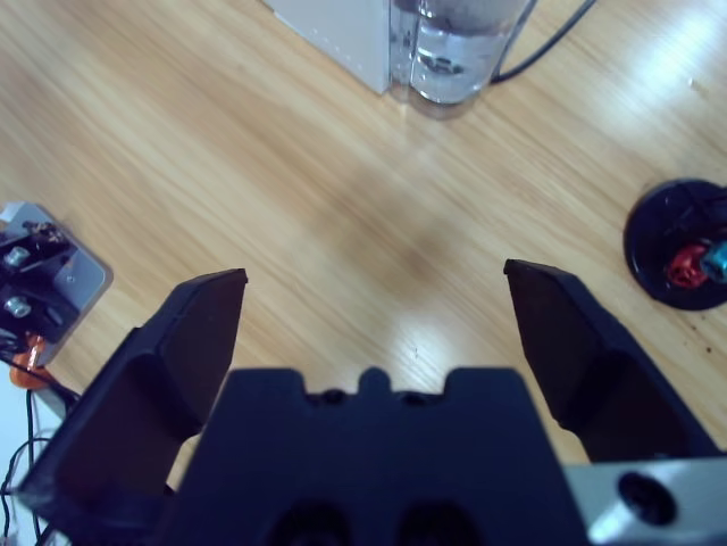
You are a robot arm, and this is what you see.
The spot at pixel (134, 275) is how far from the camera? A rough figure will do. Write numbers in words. Thirty centimetres
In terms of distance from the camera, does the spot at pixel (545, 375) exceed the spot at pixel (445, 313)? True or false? False
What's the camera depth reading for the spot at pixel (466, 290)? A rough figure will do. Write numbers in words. Twenty-nine centimetres
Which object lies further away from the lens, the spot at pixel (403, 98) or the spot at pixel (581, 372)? The spot at pixel (403, 98)
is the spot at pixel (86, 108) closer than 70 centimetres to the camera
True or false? True
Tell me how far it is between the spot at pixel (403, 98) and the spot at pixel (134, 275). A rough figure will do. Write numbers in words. Twenty-eight centimetres
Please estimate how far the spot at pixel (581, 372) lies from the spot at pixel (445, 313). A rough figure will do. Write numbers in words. Twenty centimetres
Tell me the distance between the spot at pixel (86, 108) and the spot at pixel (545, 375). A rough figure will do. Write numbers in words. Forty-two centimetres
